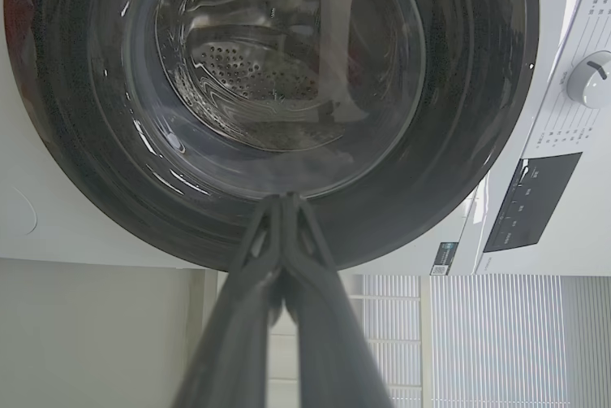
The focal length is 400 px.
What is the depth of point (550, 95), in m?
0.429
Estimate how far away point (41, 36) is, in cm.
36.2
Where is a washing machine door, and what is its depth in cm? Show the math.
Pixel: (81, 144)
Edges: (18, 85), (528, 85)
Size in the image = 528 - 18 = 510 px
True size ≈ 49.0 cm
Distance = focal length · true size / size in the image = 400 · 49.0 / 510 = 38.4 cm
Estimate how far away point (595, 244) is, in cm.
59.3
